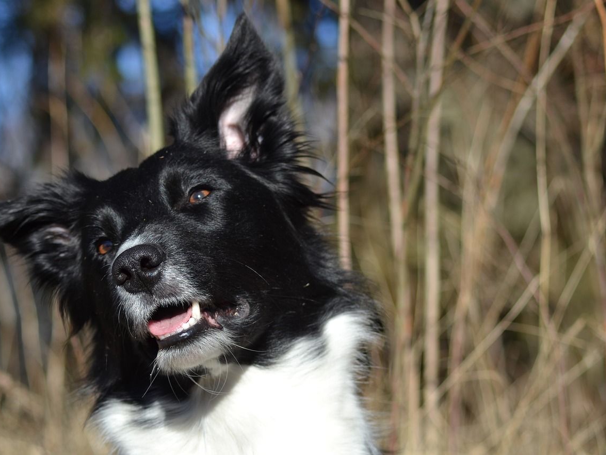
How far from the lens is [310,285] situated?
2.86 m

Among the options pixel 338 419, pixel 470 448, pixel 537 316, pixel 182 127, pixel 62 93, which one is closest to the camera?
pixel 338 419

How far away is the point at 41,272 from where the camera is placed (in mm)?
3079

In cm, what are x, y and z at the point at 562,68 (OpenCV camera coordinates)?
(238, -147, 572)

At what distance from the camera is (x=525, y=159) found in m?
6.36

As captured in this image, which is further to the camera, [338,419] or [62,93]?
[62,93]

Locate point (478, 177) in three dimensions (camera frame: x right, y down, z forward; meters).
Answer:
(1.12, -0.32, 3.96)

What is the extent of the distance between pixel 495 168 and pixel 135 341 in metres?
2.42

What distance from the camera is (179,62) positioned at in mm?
6703

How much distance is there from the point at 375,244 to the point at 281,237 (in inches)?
135

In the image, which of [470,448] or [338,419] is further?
[470,448]

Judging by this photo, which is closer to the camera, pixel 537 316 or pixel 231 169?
pixel 231 169

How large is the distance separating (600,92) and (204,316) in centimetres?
349

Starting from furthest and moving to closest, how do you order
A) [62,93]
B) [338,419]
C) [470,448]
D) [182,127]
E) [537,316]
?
[537,316] → [62,93] → [470,448] → [182,127] → [338,419]

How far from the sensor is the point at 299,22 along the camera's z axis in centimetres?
566

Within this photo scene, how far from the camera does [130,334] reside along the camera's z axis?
246 cm

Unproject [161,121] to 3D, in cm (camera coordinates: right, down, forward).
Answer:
(-85, -64, 370)

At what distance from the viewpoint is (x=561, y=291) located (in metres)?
5.92

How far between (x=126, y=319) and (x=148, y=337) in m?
0.13

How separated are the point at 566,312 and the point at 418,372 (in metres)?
3.07

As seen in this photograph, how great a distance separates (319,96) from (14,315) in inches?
133

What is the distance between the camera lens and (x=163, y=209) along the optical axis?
254 cm

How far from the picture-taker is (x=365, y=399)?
2.86 meters
